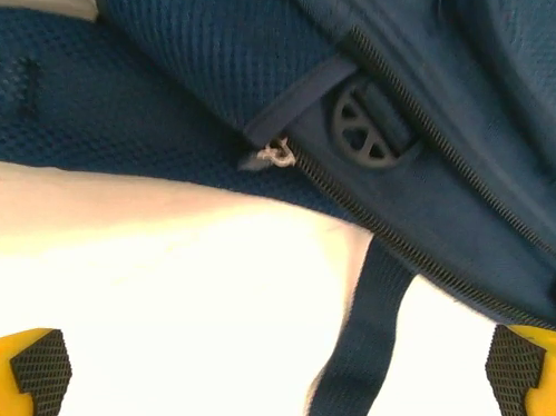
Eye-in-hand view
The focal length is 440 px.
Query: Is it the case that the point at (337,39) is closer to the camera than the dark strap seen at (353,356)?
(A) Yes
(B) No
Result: A
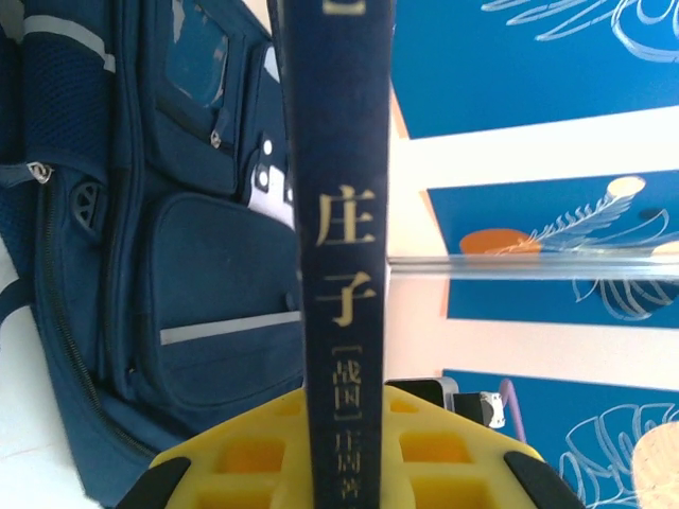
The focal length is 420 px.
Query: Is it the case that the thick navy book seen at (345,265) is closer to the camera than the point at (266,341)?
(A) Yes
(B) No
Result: A
